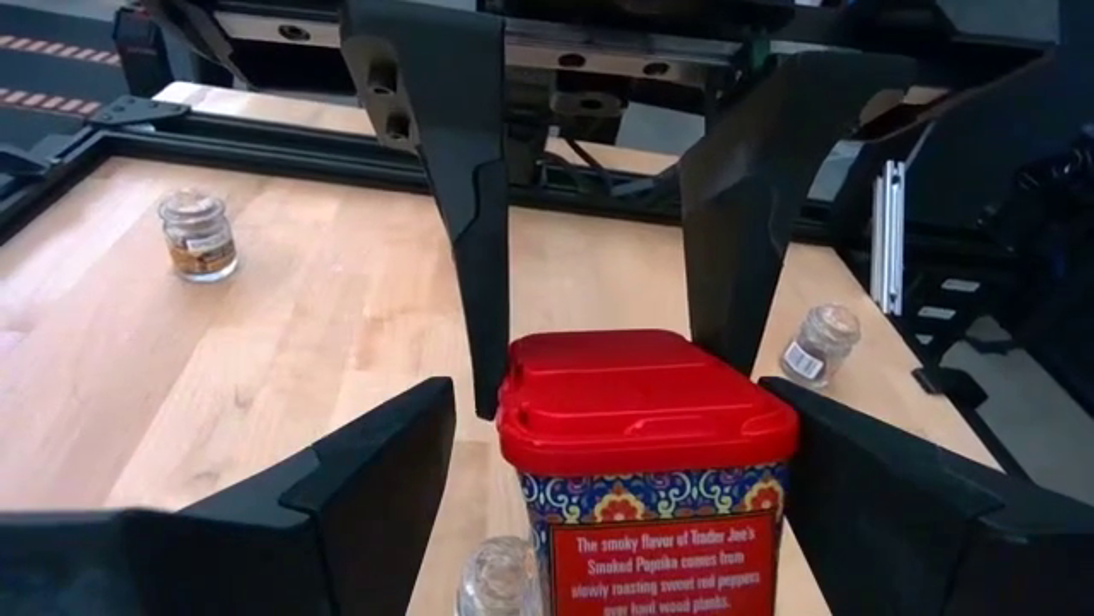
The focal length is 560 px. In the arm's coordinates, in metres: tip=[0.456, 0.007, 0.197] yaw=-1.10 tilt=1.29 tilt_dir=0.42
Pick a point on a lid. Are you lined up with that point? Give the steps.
Lid: pixel (624, 402)
Spot straight below the gripper: (602, 410)
Offset right in the image ≈ -0.003 m
Offset up in the image ≈ -0.017 m
Image right, in the arm's axes = (cos(yaw), sin(yaw)) = (cos(-1.10), sin(-1.10)) = (0.454, -0.891)
Image up, in the arm's axes = (-sin(yaw), cos(yaw)) = (0.891, 0.454)
Move = offset right · image right + offset up · image up = -0.003 · (0.454, -0.891) + (-0.017) · (0.891, 0.454) = (-0.017, -0.005) m
Target = tip + move = (0.456, 0.007) + (-0.017, -0.005) = (0.439, 0.002) m
Length of the move = √((-0.017)² + (-0.005)²) = 0.018 m
Lined up (within 0.02 m)? 0.018 < 0.02, so yes
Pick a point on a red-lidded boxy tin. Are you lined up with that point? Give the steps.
Red-lidded boxy tin: pixel (646, 438)
Spot straight below the gripper: (602, 410)
Offset right in the image ≈ 0.000 m
Offset up in the image ≈ -0.025 m
Image right, in the arm's axes = (cos(yaw), sin(yaw)) = (cos(-1.10), sin(-1.10)) = (0.454, -0.891)
Image up, in the arm's axes = (-sin(yaw), cos(yaw)) = (0.891, 0.454)
Move = offset right · image right + offset up · image up = 0.000 · (0.454, -0.891) + (-0.025) · (0.891, 0.454) = (-0.022, -0.011) m
Target = tip + move = (0.456, 0.007) + (-0.022, -0.011) = (0.434, -0.004) m
Length of the move = √((-0.022)² + (-0.011)²) = 0.025 m
Lined up (within 0.02 m)? 0.025 ≥ 0.02, so no
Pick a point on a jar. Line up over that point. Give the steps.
Jar: pixel (192, 211)
Spot straight below the gripper: (602, 410)
Offset right in the image ≈ -0.236 m
Offset up in the image ≈ 0.260 m
Image right, in the arm's axes = (cos(yaw), sin(yaw)) = (cos(-1.10), sin(-1.10)) = (0.454, -0.891)
Image up, in the arm's axes = (-sin(yaw), cos(yaw)) = (0.891, 0.454)
Move = offset right · image right + offset up · image up = -0.236 · (0.454, -0.891) + 0.260 · (0.891, 0.454) = (0.125, 0.328) m
Target = tip + move = (0.456, 0.007) + (0.125, 0.328) = (0.581, 0.335) m
Length of the move = √(0.125² + 0.328²) = 0.351 m
Lined up already (within 0.02 m)? 0.351 ≥ 0.02, so no
